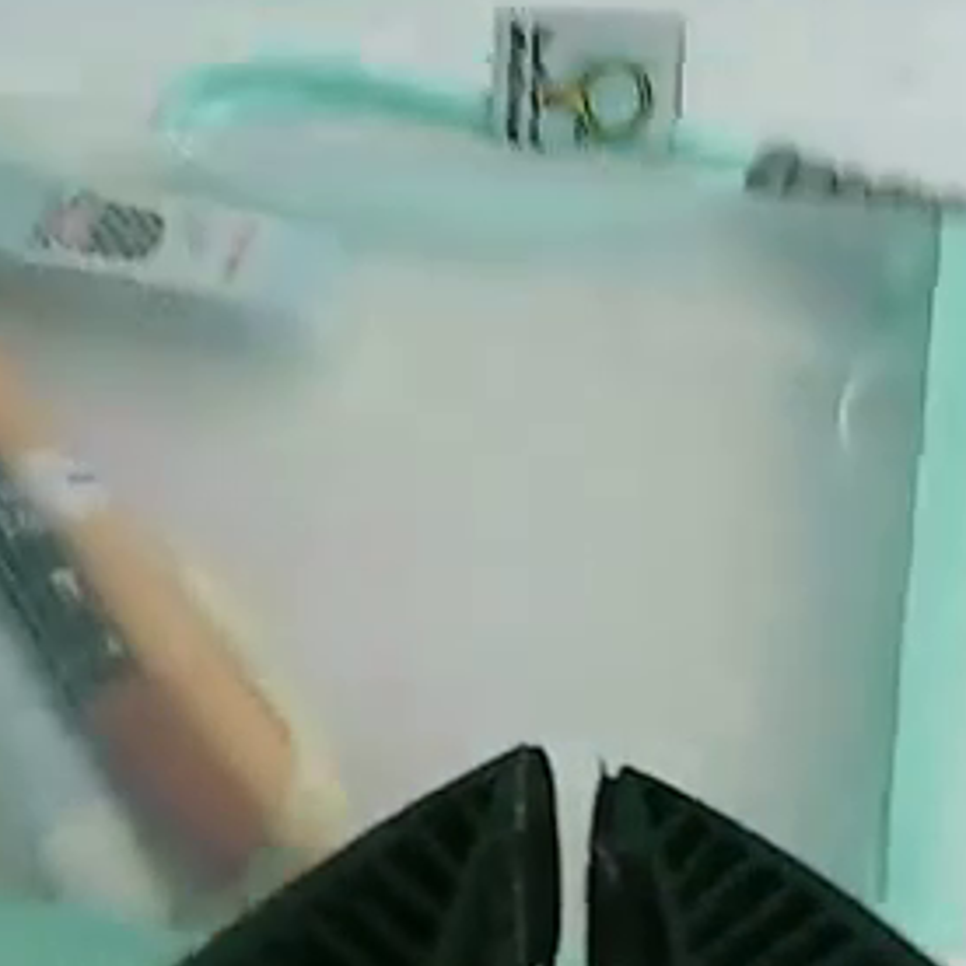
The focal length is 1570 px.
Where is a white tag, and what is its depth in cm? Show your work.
Pixel: (582, 78)
Edge pixels: (495, 80), (680, 80)
Size in pixels = 680 - 495 = 185 px
Actual size ≈ 3.1 cm
Depth = focal length × actual size / size in pixels = 1570 × 3.1 / 185 = 26.3 cm
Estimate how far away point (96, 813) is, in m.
0.187
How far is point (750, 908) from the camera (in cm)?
11.6
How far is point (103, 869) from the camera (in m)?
0.184
